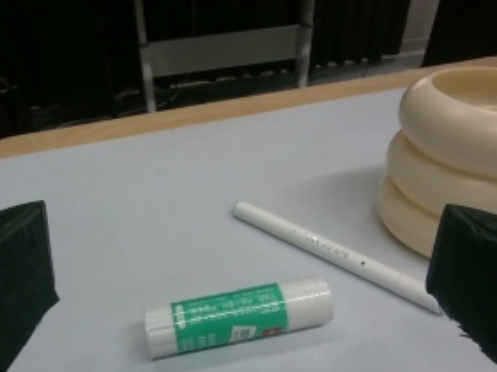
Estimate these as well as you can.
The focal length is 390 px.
1. need width of the green glue stick
(Unit: m)
0.026 m
2. I'd like to know the distance between the white pen at (336, 254) and the green glue stick at (262, 312). (Unit: m)
0.075 m
3. Compute the real length of the green glue stick. (Unit: m)
0.095 m
4. Is the green glue stick farther from the camera than the white pen, or is it the other way around?
the white pen
